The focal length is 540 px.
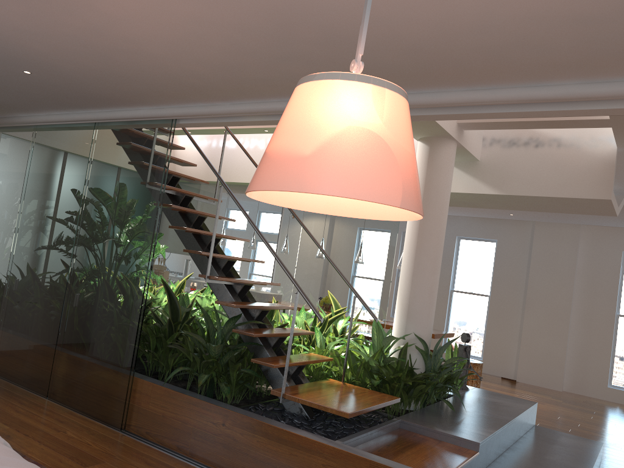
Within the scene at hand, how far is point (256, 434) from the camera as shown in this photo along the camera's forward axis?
3299 millimetres

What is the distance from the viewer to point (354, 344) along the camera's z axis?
4.34m

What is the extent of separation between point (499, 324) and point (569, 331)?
1096 mm

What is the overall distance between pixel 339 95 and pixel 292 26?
4.85 feet

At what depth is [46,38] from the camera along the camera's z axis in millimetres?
2869

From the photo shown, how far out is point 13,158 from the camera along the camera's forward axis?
17.0ft

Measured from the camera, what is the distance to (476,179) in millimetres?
5078

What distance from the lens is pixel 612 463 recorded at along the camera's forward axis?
16.1 feet

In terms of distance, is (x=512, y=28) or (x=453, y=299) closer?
(x=512, y=28)

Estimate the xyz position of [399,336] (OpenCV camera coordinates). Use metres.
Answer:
(0.71, 0.84, 4.41)

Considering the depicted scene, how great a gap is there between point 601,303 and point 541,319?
3.04ft

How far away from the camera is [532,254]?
908cm

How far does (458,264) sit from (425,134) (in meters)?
5.95

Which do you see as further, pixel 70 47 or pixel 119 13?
pixel 70 47

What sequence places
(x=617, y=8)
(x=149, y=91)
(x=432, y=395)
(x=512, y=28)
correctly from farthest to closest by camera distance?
(x=432, y=395) > (x=149, y=91) > (x=512, y=28) > (x=617, y=8)

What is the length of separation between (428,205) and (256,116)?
165 cm

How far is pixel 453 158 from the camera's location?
4.51 metres

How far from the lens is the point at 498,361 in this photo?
927 centimetres

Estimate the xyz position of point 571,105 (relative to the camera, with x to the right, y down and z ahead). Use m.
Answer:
(1.24, -0.61, 2.58)

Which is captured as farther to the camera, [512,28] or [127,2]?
[127,2]

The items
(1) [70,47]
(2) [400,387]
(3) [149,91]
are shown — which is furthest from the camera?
(2) [400,387]

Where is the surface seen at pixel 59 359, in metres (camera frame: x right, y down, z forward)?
(-2.02, 1.00, 4.32)

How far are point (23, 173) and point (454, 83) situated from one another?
4148 mm
